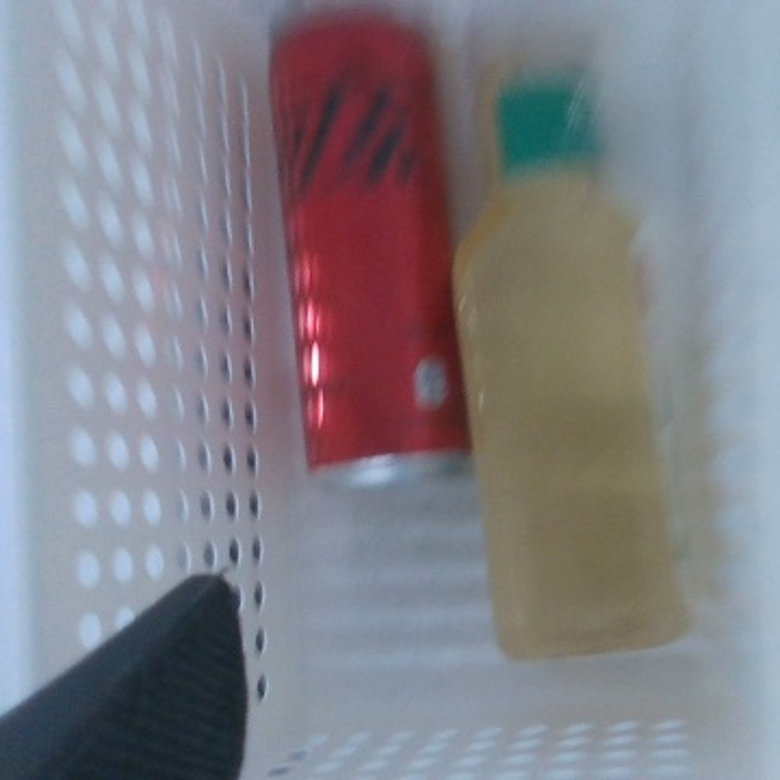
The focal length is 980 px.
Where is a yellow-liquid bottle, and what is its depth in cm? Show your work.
Position in the image: (568, 434)
Opposite edges: (522, 76), (596, 652)
Span in pixels = √((596 - 522)² + (652 - 76)²) = 581 px
Real span ≈ 16.6 cm
Depth = focal length · real span / span in pixels = 980 · 16.6 / 581 = 28.0 cm
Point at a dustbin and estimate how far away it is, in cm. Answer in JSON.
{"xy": [139, 326], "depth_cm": 27.9}
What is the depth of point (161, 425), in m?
0.286
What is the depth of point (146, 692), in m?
0.092
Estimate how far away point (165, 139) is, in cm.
29.7
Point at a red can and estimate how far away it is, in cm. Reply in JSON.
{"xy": [365, 258], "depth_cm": 28.7}
